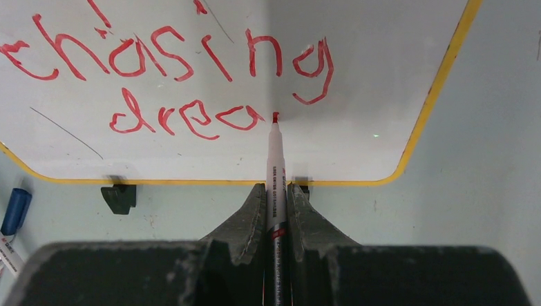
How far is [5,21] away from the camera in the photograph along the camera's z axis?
0.150 meters

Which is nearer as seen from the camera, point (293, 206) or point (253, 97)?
point (293, 206)

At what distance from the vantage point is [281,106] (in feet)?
0.606

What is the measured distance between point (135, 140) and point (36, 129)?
0.218 feet

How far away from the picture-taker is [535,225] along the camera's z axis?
240 millimetres

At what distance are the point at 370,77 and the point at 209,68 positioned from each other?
0.296 feet

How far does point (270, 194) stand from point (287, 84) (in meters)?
0.072

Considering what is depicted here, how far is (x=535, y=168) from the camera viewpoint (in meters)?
0.242

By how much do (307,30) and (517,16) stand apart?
0.222 m

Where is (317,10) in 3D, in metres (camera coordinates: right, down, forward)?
(0.022, -0.067, 0.139)

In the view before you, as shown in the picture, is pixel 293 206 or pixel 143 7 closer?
pixel 293 206

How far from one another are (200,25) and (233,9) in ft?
0.062

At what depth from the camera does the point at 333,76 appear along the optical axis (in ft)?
0.546

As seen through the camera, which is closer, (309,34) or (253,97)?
(309,34)

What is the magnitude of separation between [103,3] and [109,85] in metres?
0.051

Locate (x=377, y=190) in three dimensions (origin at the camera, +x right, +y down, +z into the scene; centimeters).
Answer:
(9.3, 3.2, 25.3)

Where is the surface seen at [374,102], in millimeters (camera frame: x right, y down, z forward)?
(63, -30, 178)

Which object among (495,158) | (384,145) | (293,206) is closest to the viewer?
(293,206)

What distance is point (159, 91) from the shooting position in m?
0.180

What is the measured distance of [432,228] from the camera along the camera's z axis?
24.7 centimetres

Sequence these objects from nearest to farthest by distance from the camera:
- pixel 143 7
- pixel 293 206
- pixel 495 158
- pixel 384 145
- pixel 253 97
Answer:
pixel 293 206 → pixel 143 7 → pixel 253 97 → pixel 384 145 → pixel 495 158

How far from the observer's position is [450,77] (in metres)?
0.249

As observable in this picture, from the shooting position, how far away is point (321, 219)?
96mm
